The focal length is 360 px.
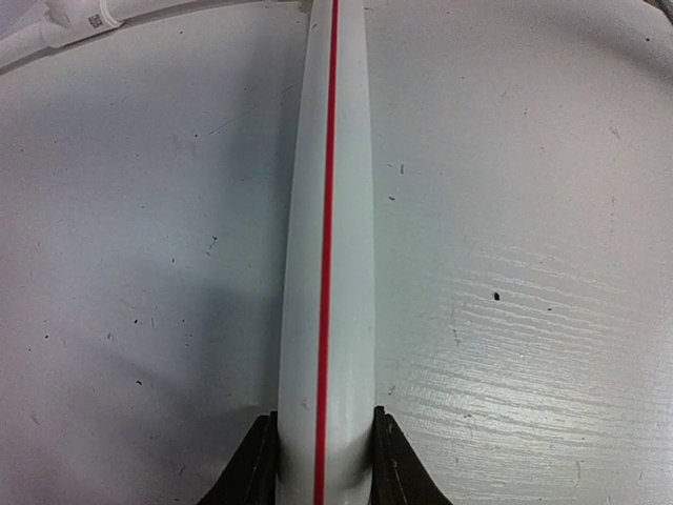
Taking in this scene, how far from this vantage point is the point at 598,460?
8.2 centimetres

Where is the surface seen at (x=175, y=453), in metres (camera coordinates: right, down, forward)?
(-0.050, 0.068, 0.096)

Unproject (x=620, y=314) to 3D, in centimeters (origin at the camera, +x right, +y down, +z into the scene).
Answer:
(10.8, 2.5, 10.0)

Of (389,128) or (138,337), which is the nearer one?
(138,337)

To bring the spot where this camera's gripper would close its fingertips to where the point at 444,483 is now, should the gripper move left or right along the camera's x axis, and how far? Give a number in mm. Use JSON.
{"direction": "right", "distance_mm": 35}

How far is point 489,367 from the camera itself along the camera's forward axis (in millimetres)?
100

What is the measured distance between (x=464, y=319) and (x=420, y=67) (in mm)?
116

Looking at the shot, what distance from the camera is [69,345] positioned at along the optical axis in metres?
0.11

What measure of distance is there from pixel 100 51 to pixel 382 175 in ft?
0.73

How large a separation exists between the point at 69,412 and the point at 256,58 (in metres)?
0.18

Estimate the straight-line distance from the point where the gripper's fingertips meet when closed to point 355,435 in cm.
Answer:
1.3

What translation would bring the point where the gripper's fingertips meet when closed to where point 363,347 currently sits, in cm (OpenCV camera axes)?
(1.0, -2.4, 0.2)

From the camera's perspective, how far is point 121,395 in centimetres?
10.5

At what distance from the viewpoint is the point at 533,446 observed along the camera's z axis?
0.288 ft

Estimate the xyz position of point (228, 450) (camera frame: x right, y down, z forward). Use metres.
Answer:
(-0.031, 0.064, 0.096)

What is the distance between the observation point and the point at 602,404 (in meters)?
0.09

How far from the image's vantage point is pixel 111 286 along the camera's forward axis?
0.12m

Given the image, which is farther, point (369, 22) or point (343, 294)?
point (369, 22)

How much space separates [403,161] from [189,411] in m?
0.12

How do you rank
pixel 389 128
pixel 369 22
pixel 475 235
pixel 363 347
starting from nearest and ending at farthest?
pixel 363 347
pixel 475 235
pixel 389 128
pixel 369 22

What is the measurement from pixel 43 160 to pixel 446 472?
237mm

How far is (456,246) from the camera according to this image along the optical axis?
0.12 meters

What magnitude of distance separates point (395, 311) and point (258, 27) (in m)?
0.17

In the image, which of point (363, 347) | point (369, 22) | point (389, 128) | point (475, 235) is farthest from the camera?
point (369, 22)

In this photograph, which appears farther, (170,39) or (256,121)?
(170,39)

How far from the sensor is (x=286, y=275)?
110 millimetres

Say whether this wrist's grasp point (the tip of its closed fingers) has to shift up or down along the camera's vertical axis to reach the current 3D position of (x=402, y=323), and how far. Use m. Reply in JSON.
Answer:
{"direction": "up", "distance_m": 0.028}
